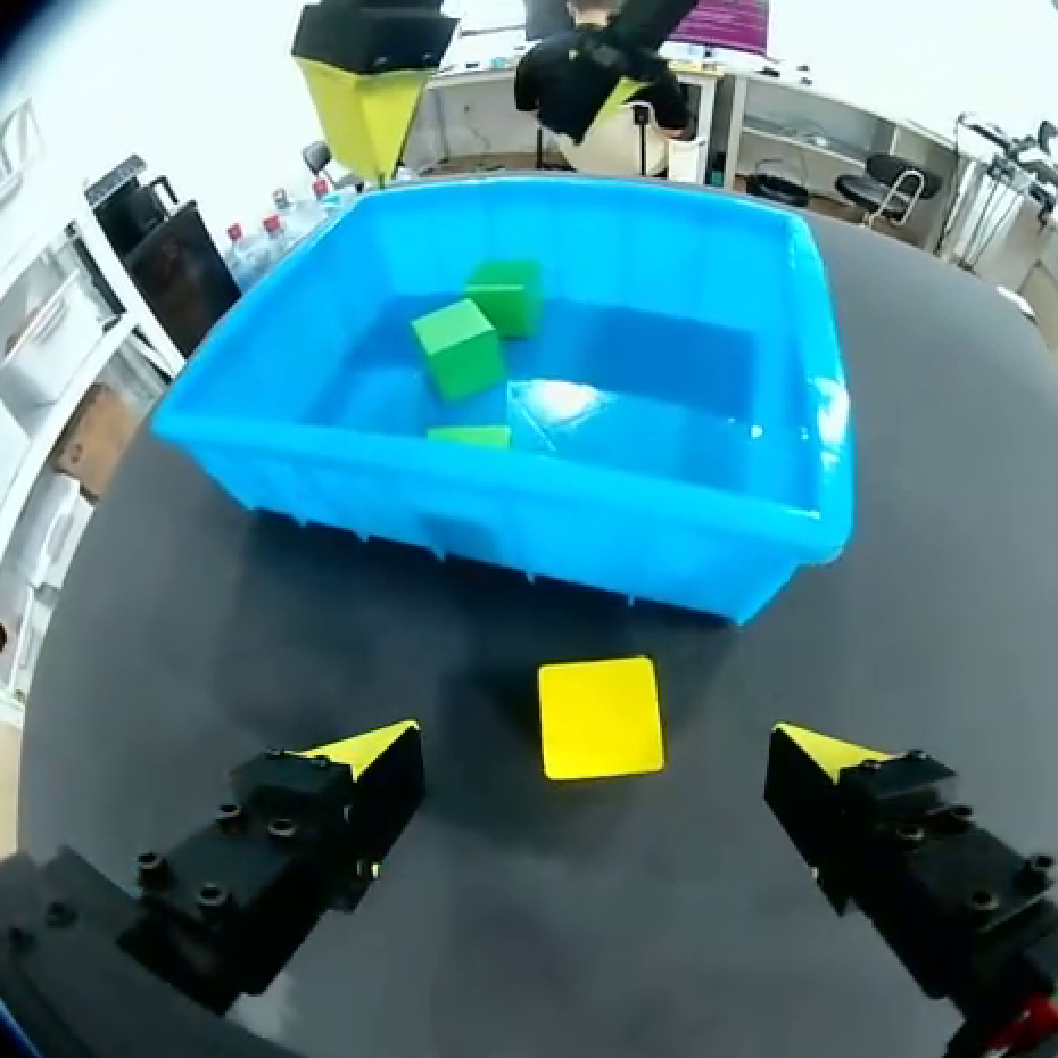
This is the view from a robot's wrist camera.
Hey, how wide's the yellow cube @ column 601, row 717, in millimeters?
31 millimeters
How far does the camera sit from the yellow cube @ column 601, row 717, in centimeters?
11.7 centimeters
